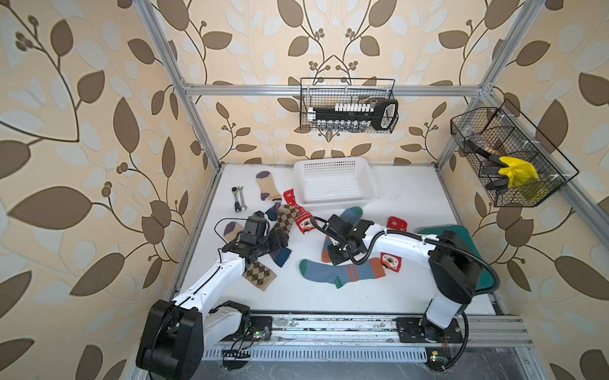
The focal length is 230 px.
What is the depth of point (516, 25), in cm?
76.6
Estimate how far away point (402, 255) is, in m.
0.548
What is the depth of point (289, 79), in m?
0.919
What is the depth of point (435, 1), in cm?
73.6
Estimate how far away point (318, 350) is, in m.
0.716
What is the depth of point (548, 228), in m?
0.677
